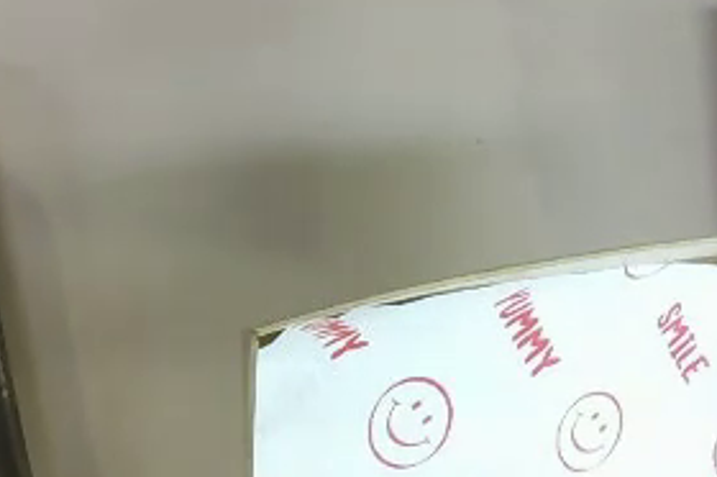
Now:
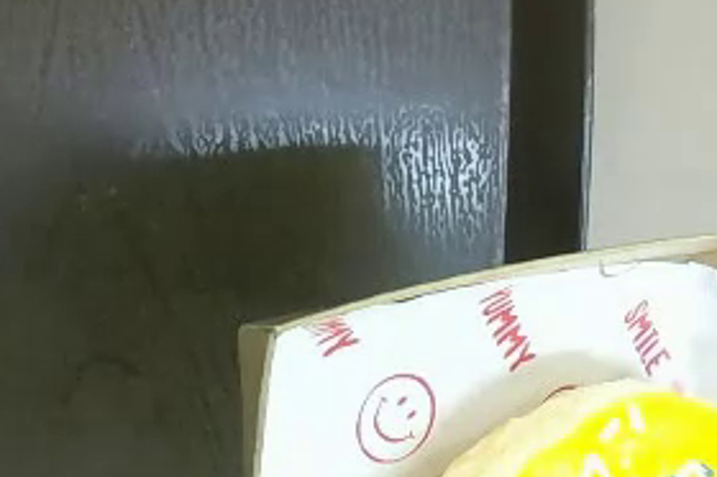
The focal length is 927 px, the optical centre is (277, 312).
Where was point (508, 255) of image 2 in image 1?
out of view
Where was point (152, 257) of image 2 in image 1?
out of view
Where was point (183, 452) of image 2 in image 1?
out of view
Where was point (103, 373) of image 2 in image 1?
out of view
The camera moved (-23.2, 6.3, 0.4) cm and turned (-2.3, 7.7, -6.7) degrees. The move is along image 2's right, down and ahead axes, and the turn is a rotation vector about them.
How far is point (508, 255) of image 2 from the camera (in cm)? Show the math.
Same point in image 1: out of view, so can't triangulate
Depth by eye ≈ 31.9 cm
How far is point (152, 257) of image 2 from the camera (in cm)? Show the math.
Same point in image 1: out of view, so can't triangulate
Depth by eye ≈ 29.8 cm
